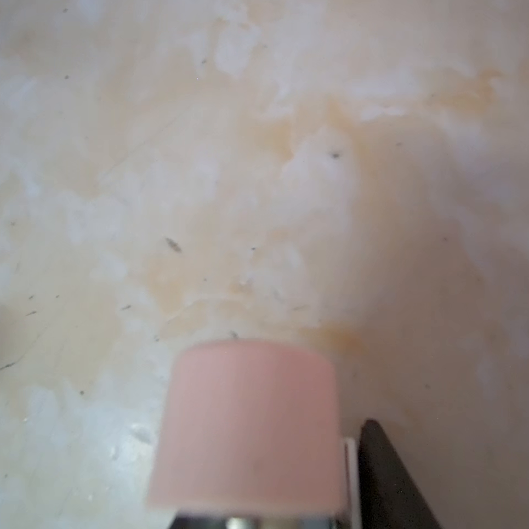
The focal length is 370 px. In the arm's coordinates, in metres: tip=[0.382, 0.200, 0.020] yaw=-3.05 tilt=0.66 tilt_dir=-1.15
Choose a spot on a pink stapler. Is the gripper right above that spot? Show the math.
Pink stapler: at (248, 430)
Spot straight below the gripper: (301, 436)
Gap right in the image ≈ 0.005 m (as if seen from straight overhead; perspective puts the point's pixel left of the landing spot)
Gap up in the image ≈ 0.019 m
Image right, in the arm's axes = (cos(yaw), sin(yaw)) = (cos(-3.05), sin(-3.05)) = (-0.996, -0.091)
Image up, in the arm's axes = (-sin(yaw), cos(yaw)) = (0.091, -0.996)
Move = gap right × image right + gap up × image up = 0.005 × (-0.996, -0.091) + 0.019 × (0.091, -0.996) = (-0.003, -0.019) m
New position = tip + move = (0.382, 0.200) + (-0.003, -0.019) = (0.379, 0.181) m
Length of the move = √((-0.003)² + (-0.019)²) = 0.019 m
Lined up (within 0.02 m)? 0.019 < 0.02, so yes
